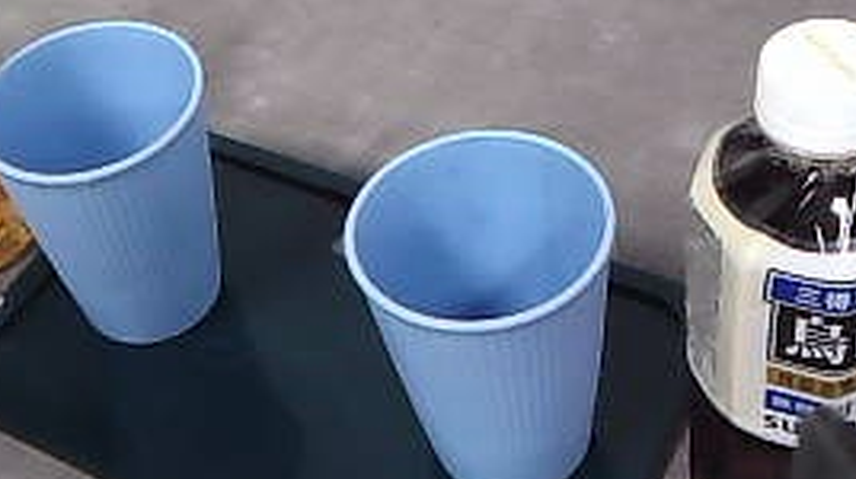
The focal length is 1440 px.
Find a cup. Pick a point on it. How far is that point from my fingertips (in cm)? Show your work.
Where the fingertips would meet: at (369, 462), depth: about 12.3 cm
Cup: at (483, 231), depth: about 48.7 cm
Forward = object depth - fingertip depth = 48.7 - 12.3 = 36.4 cm
Right of the fingertips: about 4.2 cm
Down from the fingertips: about 0.9 cm
Total distance = sqrt(forward^2 + right^2 + down^2) = sqrt(36.4^2 + 4.2^2 + 0.9^2) = 36.7 cm
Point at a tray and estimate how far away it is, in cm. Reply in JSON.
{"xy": [263, 426], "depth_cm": 52.2}
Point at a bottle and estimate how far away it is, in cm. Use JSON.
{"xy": [819, 199], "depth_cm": 34.1}
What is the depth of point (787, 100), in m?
0.333
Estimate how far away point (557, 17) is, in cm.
66.9
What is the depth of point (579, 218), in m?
0.454
